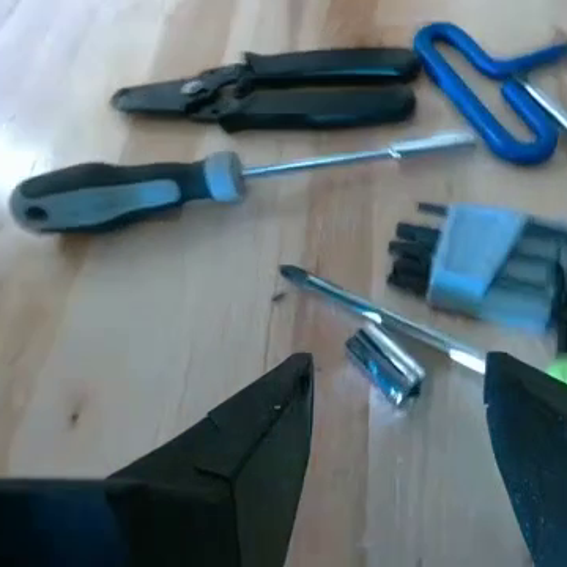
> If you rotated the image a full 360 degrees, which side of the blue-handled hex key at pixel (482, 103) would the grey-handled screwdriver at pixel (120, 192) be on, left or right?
left
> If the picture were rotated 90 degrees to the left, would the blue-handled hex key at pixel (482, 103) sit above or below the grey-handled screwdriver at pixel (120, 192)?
above
